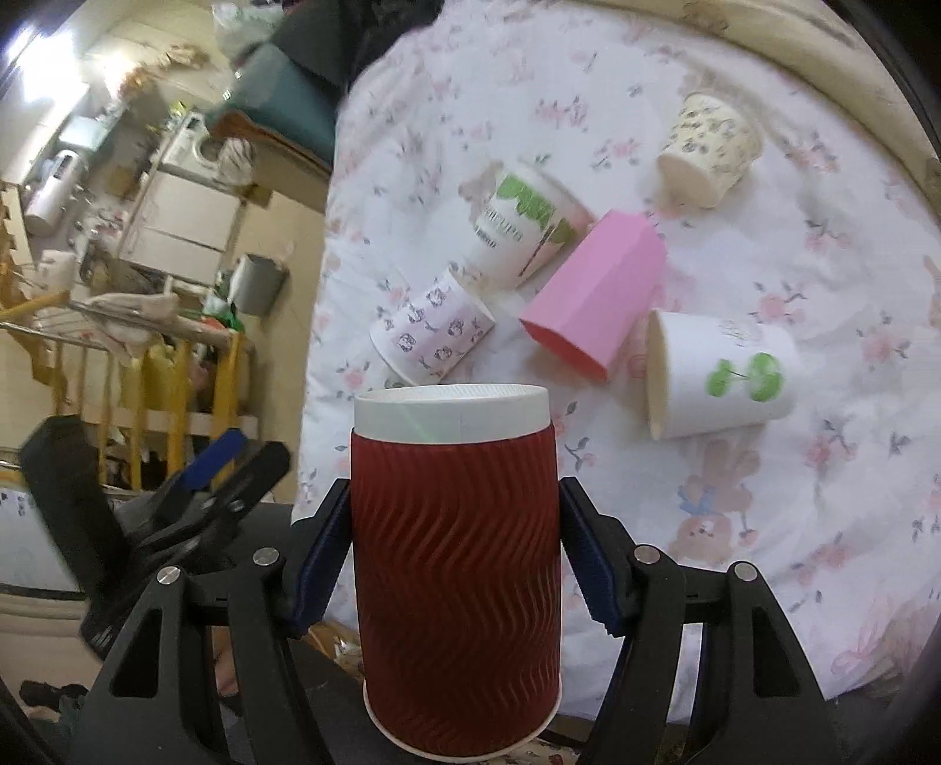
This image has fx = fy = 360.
<question>Ignore everything else; how wide is the small patterned cup at x=423, y=341?</question>
<answer>7.3 centimetres</answer>
<question>How far from the red cup at x=456, y=527 is the floral sheet at x=400, y=195?</question>
<answer>37.3 centimetres</answer>
<question>Quick one: depth of the small patterned cup at x=423, y=341?</question>
<answer>23.9 centimetres</answer>
<question>Straight-line distance, the small patterned cup at x=423, y=341 to the pink carton at x=583, y=314?</question>
<answer>10.7 centimetres</answer>
